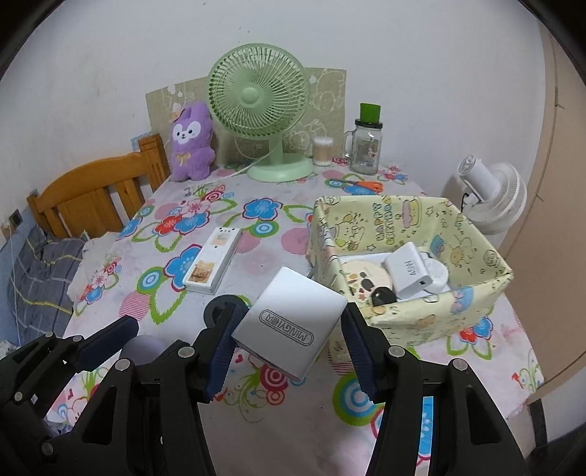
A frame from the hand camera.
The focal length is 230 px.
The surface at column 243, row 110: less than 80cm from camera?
Yes

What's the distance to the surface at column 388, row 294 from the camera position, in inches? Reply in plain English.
The depth of the surface at column 388, row 294 is 9.2in.

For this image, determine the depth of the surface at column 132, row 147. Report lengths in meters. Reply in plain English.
The estimated depth of the surface at column 132, row 147 from the camera is 0.558m.

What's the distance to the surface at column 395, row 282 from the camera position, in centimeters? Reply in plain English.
Relative to the camera, the surface at column 395, row 282 sits at a depth of 24.8cm.

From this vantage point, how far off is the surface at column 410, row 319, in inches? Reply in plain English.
Measured from the camera, the surface at column 410, row 319 is 5.4in away.

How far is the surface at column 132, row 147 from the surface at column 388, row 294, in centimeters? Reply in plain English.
Taking depth into account, the surface at column 132, row 147 and the surface at column 388, row 294 are 82.2cm apart.

